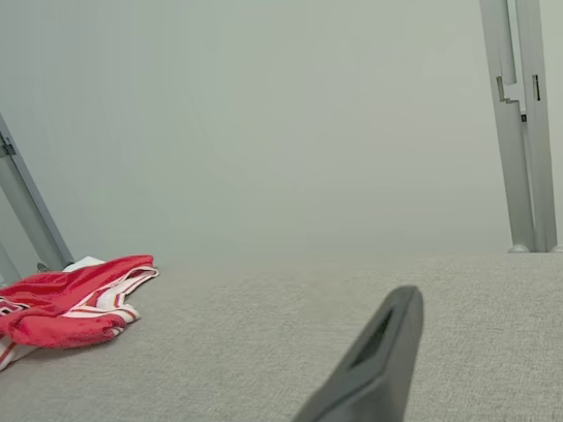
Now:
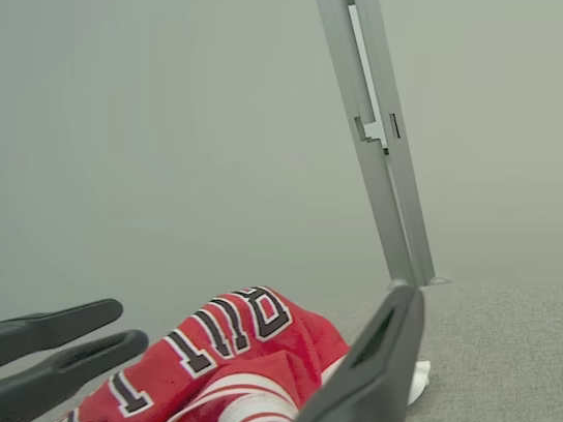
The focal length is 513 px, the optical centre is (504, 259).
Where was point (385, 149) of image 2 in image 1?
[523, 115]
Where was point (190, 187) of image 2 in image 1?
[334, 138]
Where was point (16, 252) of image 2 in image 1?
[177, 187]
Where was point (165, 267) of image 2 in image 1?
[304, 212]
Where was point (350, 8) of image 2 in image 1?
out of view
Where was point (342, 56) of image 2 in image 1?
[490, 14]
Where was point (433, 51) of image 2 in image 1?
out of view
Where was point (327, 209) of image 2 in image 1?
[459, 169]
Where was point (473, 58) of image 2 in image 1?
out of view
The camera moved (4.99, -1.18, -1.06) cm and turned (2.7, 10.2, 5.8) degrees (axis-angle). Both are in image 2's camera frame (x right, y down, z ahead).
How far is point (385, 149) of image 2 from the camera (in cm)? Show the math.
In image 1: (523, 115)
Lens distortion: small
With the camera's turn undone = (523, 115) rotated by (-2.7, -10.2, -5.8) degrees = (418, 143)
Parallax in x = 418 − 385 = 33 px
Pixels from centre = 418 − 504 = -86 px
Depth = (focal length × move right − pixels from centre × move ahead) / parallax = (513 × 4.99 − (-86) × (-1.06)) / 33 = (2559.87 − 91.16) / 33 = 2468.71 / 33 = 74.8 cm
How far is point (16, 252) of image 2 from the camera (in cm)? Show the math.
In image 1: (177, 187)
Lens distortion: too large to triangulate
Depth by eye ≈ 82.4 cm
